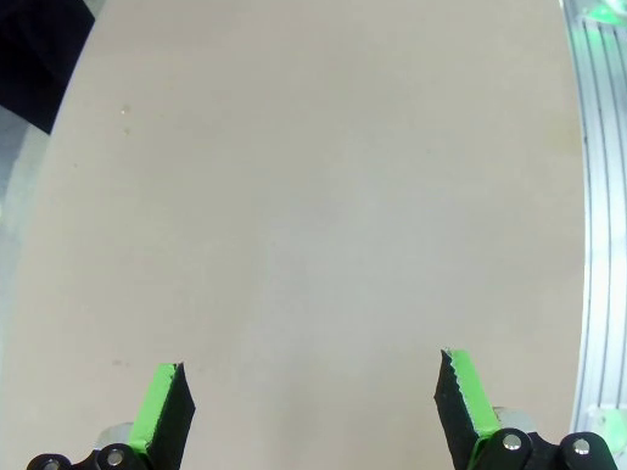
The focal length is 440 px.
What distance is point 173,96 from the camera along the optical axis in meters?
0.462

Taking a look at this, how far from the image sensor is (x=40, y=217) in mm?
454

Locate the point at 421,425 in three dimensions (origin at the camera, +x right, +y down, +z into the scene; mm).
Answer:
(94, 163, 347)

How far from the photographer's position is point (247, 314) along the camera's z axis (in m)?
0.393

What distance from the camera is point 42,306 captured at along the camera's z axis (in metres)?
0.427

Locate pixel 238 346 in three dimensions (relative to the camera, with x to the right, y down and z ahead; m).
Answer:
(-0.068, 0.100, 0.387)

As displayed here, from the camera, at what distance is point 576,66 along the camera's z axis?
1.904ft

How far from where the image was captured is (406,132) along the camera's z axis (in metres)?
0.412

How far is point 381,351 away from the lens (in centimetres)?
36.8

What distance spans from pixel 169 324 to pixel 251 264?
9.9cm

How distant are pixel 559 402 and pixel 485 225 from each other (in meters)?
0.176

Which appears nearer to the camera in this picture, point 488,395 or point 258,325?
point 488,395

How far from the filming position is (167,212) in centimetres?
42.9

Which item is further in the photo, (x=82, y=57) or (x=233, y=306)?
(x=82, y=57)

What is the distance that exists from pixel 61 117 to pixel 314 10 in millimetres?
338

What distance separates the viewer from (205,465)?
0.364 m

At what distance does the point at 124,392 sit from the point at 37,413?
130 millimetres

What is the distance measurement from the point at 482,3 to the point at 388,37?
128 millimetres

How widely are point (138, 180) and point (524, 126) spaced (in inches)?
15.82

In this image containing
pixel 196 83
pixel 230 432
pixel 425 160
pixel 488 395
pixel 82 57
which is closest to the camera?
pixel 488 395

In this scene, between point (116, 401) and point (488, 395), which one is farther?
point (116, 401)

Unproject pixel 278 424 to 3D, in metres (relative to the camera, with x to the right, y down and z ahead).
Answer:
(-0.031, 0.167, 0.365)

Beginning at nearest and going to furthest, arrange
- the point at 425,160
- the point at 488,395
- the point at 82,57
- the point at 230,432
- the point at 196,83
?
the point at 488,395, the point at 230,432, the point at 425,160, the point at 196,83, the point at 82,57
